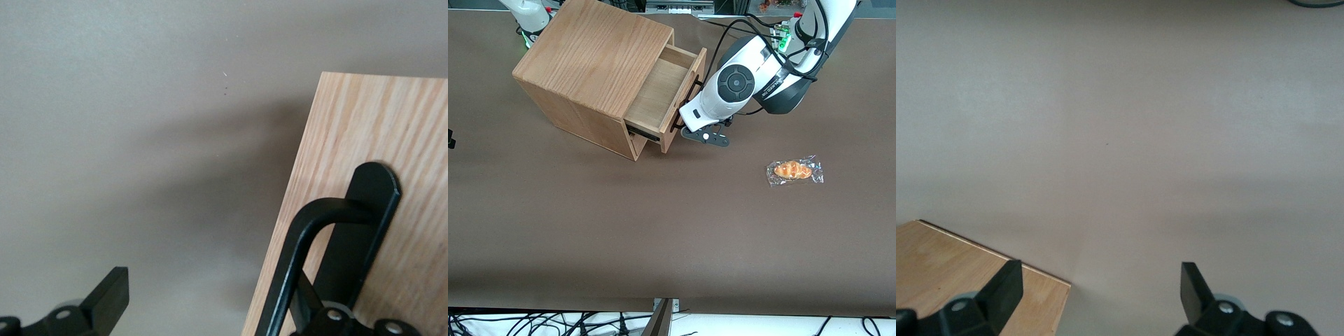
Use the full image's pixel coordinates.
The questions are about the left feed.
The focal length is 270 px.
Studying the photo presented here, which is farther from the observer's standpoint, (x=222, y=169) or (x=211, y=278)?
(x=211, y=278)

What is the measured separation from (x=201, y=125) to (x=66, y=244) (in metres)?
0.250

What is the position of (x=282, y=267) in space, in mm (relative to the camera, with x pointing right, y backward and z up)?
(27, -129, -45)

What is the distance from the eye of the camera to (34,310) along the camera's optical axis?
1.323 ft

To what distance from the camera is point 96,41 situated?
29.4cm

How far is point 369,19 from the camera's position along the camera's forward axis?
336 mm

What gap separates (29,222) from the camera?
353 mm

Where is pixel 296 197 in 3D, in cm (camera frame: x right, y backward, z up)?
(5.0, -19.1, -1.8)

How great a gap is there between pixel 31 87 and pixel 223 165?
241mm

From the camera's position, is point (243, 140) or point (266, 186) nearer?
point (243, 140)

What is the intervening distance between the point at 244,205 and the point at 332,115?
25.1cm

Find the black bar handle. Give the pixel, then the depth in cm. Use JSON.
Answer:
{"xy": [294, 260], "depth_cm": 12.4}

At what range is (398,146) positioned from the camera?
124 millimetres

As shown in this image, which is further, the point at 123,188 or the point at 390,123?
the point at 123,188

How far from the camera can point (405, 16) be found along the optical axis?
34.2cm

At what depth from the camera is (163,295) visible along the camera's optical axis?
436 millimetres

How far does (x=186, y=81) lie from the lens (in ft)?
1.067

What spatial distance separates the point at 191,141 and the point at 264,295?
20.9 centimetres
